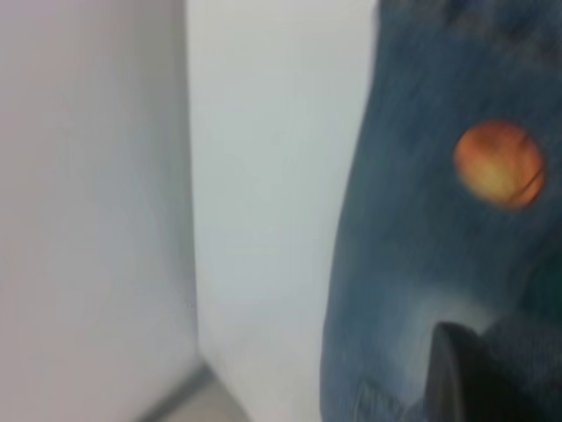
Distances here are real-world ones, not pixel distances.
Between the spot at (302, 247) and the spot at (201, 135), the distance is 110 mm.
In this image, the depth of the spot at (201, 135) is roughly 390 mm.
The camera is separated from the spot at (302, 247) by 370 mm.
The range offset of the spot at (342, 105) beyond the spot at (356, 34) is 34 mm.
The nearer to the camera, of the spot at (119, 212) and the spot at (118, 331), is the spot at (119, 212).
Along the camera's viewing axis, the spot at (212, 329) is 727 mm out.
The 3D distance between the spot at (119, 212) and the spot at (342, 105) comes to 265 mm.
